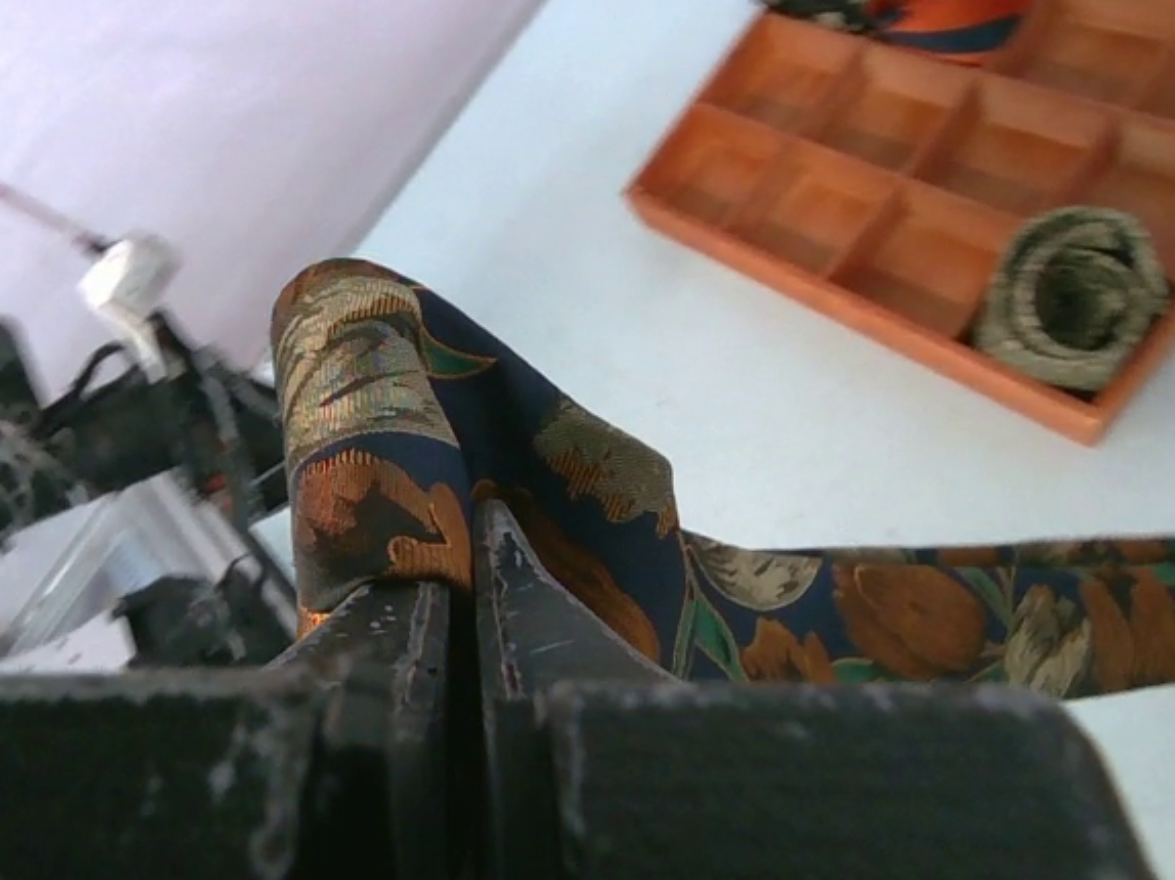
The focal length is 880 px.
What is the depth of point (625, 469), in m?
0.16
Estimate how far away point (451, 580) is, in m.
0.10
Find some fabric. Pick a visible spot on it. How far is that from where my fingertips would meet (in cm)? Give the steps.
Where the fingertips would meet: pixel (463, 510), depth ≈ 14.9 cm
Fabric: pixel (1077, 295), depth ≈ 48.1 cm
Forward = object depth − fingertip depth = 48.1 − 14.9 = 33.2 cm
Right of the fingertips ≈ 33.7 cm
Down from the fingertips ≈ -7.8 cm
Distance = √(forward² + right² + down²) = √(33.2² + 33.7² + (-7.8)²) = 47.9 cm
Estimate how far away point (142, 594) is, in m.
0.65
